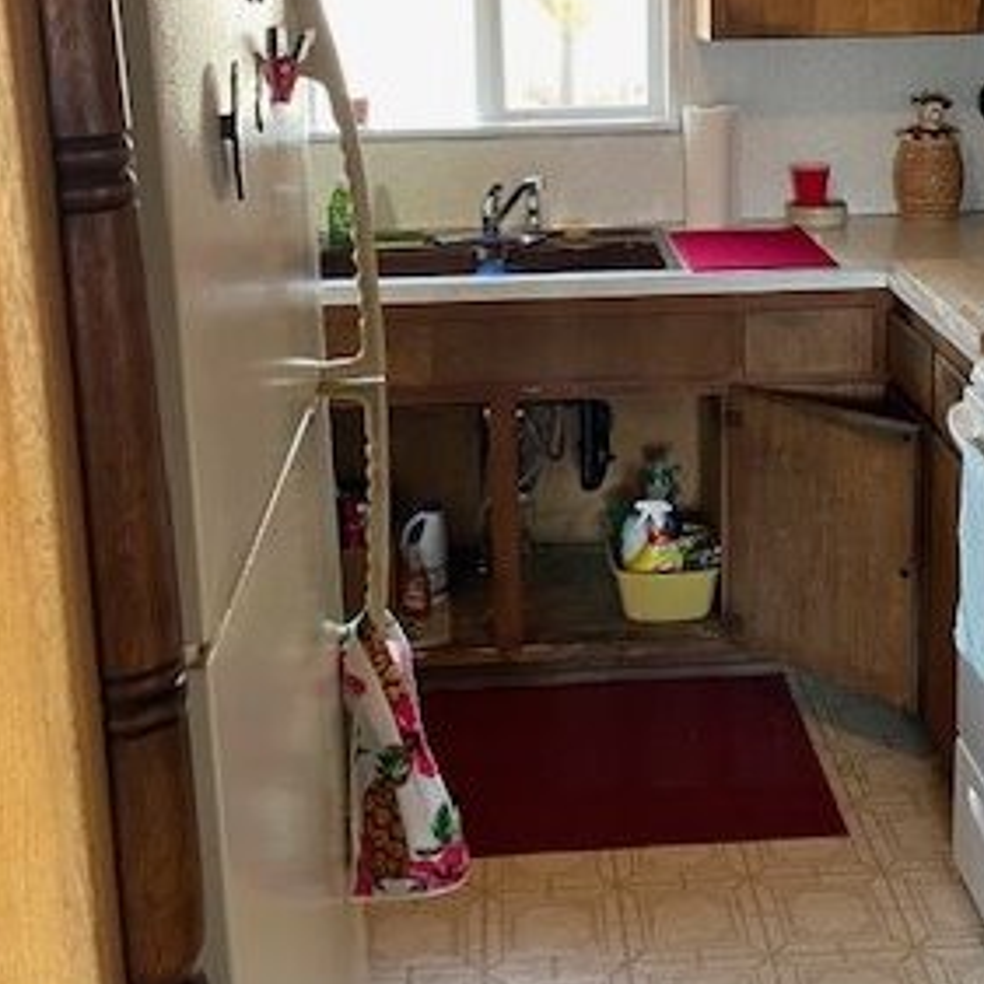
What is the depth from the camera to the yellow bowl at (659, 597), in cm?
369.9
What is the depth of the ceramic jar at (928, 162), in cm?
390.0
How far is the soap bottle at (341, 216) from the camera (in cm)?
377.9
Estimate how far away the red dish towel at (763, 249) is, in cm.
364.3
